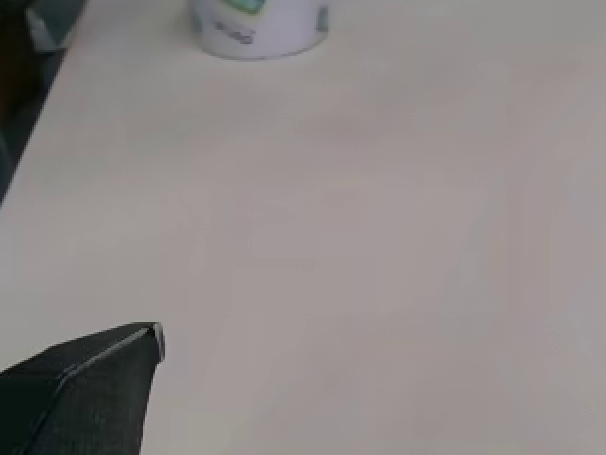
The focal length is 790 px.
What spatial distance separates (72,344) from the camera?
0.297 feet

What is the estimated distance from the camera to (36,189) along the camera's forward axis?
39.9 centimetres

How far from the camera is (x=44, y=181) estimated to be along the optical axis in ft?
1.33

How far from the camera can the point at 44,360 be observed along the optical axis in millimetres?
81

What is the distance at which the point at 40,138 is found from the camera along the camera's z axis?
448mm

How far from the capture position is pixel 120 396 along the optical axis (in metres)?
0.09

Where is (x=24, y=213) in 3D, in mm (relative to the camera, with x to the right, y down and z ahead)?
(-130, -6, 381)

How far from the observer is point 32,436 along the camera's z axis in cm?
6.8

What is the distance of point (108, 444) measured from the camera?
0.09 metres

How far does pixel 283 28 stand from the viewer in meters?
0.47
